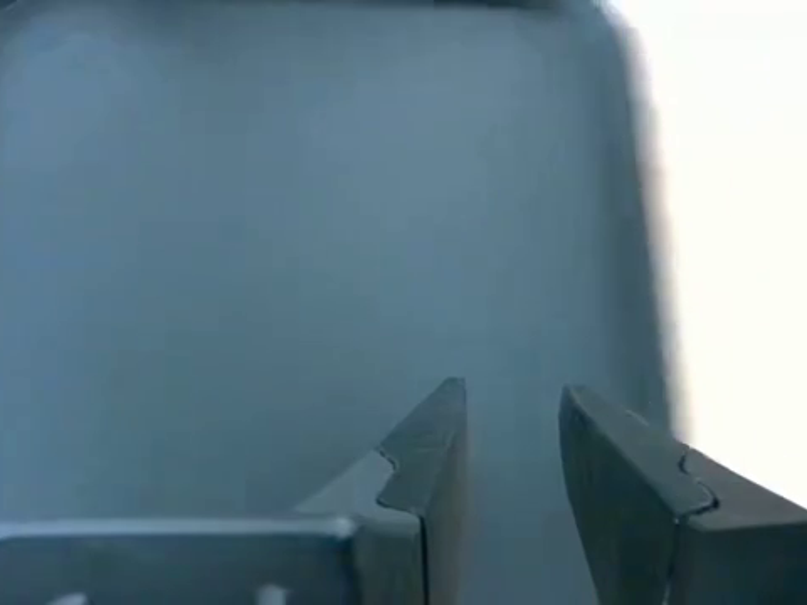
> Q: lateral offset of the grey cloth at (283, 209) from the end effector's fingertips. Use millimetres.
left 106 millimetres
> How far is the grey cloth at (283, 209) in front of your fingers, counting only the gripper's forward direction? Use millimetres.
188 millimetres
